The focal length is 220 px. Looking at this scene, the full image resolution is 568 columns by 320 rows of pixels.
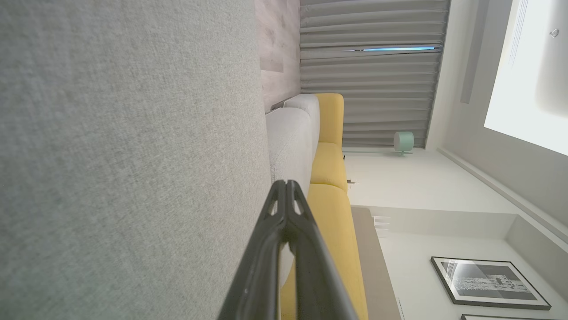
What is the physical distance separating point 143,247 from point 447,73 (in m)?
4.035

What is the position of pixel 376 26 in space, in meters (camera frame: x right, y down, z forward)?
(1.314, -2.017, 3.002)

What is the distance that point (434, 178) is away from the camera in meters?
2.494

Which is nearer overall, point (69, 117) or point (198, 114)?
point (69, 117)

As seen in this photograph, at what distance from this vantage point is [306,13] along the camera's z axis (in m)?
3.068

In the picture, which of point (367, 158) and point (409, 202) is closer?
point (409, 202)

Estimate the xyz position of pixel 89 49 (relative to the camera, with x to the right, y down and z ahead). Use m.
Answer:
(-0.084, -0.052, 0.090)

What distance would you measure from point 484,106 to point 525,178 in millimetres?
1040

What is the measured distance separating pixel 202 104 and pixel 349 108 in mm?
3619

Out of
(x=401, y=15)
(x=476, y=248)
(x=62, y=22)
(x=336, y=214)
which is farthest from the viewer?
(x=401, y=15)

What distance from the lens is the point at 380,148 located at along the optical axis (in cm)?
363.5

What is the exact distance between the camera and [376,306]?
3.676 ft

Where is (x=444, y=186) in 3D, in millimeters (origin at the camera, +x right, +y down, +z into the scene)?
(1736, 185, 2299)

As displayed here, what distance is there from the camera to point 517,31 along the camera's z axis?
6.936ft

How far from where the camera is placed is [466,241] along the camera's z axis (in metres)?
1.888

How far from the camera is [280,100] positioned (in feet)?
6.848

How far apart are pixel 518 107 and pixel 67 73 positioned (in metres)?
3.353

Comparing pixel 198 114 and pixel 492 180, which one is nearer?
pixel 198 114

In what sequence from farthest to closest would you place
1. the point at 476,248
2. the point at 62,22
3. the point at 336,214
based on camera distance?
the point at 476,248
the point at 336,214
the point at 62,22

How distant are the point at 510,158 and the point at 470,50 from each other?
5.403 ft

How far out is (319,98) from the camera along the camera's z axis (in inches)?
108.45

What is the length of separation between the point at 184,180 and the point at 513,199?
287.0cm

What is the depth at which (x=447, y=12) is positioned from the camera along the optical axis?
9.166 ft
